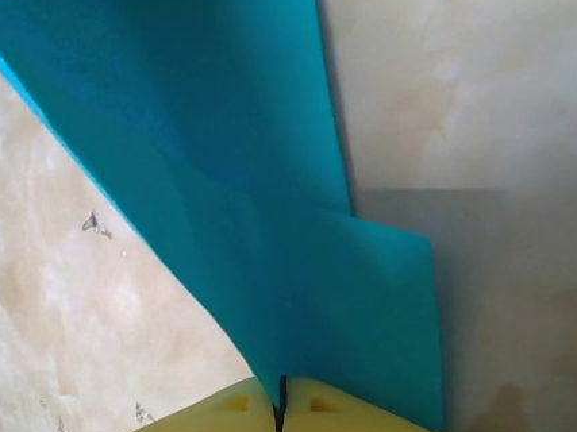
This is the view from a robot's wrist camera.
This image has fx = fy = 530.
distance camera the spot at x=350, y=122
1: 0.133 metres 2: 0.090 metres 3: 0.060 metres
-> 2
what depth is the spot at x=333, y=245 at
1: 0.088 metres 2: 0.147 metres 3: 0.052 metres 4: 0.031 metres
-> 1
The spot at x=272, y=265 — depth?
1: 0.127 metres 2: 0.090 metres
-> 2
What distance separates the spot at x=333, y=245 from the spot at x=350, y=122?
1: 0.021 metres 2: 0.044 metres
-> 1
